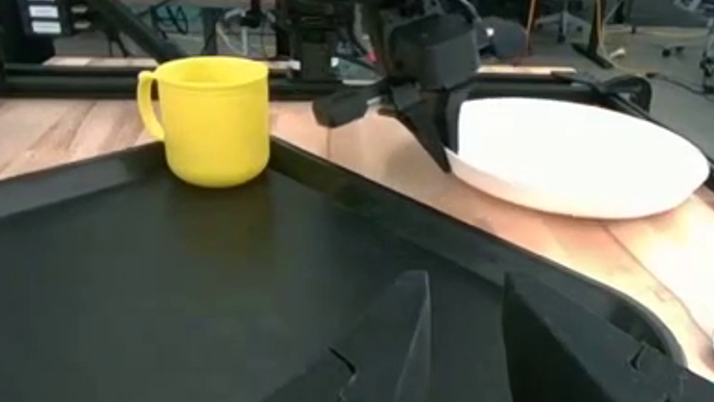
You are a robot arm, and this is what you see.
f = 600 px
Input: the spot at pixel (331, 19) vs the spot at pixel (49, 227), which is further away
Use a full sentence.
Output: Comparing the spot at pixel (49, 227) and the spot at pixel (331, 19), the more distant object is the spot at pixel (331, 19).
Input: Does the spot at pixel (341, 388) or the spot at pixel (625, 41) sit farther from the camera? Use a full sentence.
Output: As for the spot at pixel (341, 388) and the spot at pixel (625, 41), the farther away is the spot at pixel (625, 41).
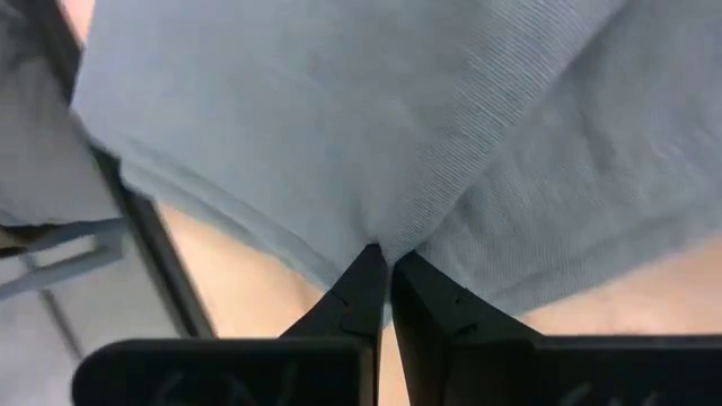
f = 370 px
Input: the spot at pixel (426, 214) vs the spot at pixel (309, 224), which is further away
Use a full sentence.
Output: Comparing the spot at pixel (309, 224) and the spot at pixel (426, 214), the more distant object is the spot at pixel (309, 224).
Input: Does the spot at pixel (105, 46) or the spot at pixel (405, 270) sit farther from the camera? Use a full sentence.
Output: As for the spot at pixel (105, 46) and the spot at pixel (405, 270), the farther away is the spot at pixel (105, 46).
